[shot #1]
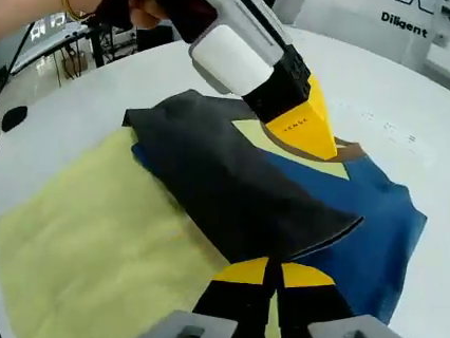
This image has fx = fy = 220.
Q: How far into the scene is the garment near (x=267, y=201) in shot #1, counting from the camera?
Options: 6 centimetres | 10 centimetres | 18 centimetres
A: 18 centimetres
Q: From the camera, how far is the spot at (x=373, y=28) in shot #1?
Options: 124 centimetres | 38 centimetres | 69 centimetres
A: 69 centimetres
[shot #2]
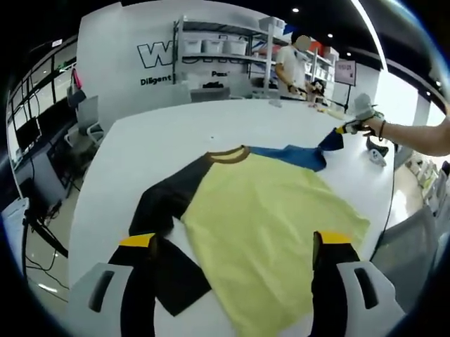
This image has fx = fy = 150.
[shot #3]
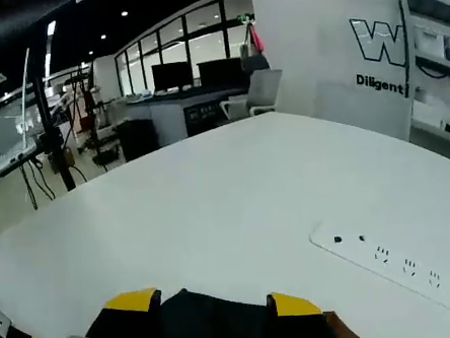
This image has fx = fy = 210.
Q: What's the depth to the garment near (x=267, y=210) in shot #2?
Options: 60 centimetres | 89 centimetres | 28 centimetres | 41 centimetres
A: 28 centimetres
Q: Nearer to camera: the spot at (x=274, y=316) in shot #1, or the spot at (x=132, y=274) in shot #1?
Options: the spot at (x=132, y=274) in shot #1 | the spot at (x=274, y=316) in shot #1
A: the spot at (x=274, y=316) in shot #1
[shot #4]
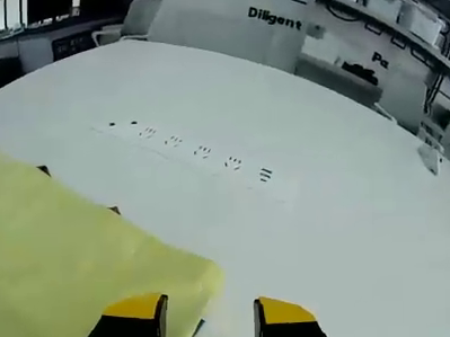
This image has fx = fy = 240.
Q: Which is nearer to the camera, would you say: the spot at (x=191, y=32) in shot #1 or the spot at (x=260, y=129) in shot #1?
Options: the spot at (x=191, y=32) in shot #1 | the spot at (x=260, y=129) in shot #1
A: the spot at (x=191, y=32) in shot #1
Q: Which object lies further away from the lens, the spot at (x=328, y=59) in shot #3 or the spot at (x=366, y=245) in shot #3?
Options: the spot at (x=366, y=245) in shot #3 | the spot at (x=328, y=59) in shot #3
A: the spot at (x=328, y=59) in shot #3
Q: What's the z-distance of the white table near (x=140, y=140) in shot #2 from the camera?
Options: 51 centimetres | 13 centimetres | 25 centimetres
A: 51 centimetres
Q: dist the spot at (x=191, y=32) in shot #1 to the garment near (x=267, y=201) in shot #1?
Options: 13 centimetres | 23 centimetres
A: 13 centimetres
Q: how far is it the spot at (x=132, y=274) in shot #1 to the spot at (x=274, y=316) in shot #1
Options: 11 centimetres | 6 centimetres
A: 11 centimetres
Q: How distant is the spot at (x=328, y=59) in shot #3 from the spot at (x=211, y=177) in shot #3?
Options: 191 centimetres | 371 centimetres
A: 191 centimetres
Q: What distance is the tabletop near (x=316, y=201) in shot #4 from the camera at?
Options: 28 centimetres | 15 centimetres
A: 28 centimetres
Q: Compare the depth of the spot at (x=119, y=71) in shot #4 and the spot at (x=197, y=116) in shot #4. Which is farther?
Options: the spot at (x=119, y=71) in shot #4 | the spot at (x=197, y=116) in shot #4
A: the spot at (x=119, y=71) in shot #4
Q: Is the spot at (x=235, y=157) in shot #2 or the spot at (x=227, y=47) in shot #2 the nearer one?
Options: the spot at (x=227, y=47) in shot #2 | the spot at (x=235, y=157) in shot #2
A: the spot at (x=235, y=157) in shot #2
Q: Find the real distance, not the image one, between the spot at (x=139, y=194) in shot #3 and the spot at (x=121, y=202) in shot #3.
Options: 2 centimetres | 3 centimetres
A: 3 centimetres
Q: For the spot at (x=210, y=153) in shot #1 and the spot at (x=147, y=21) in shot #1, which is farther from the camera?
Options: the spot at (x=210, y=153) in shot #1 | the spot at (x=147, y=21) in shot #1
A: the spot at (x=210, y=153) in shot #1
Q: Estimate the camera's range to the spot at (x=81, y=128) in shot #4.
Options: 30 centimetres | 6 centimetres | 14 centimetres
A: 30 centimetres
